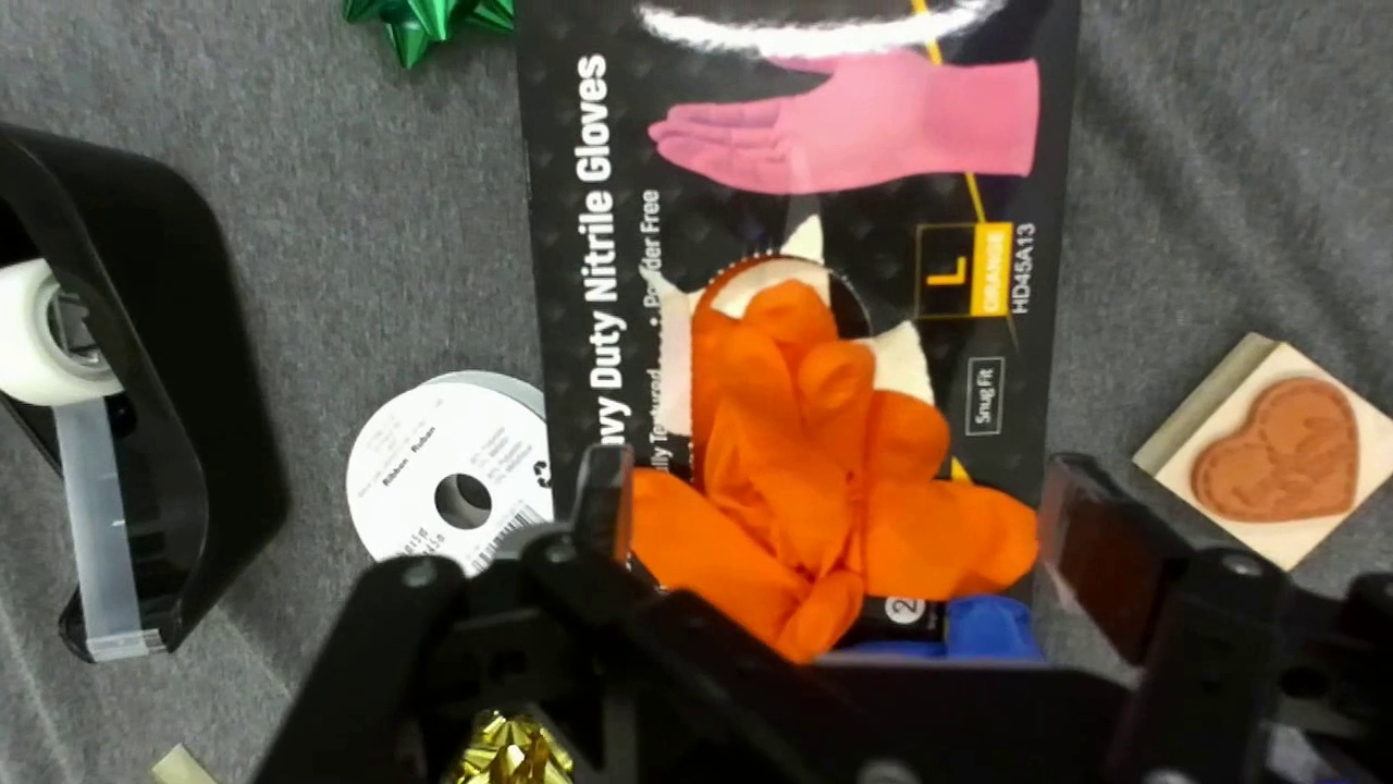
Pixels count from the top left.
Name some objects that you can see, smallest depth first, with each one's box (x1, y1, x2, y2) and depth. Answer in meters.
orange nitrile glove: [633, 261, 1036, 661]; 0.188 m
wooden heart stamp: [1191, 378, 1359, 523]; 0.223 m
black tape dispenser: [0, 124, 285, 662]; 0.237 m

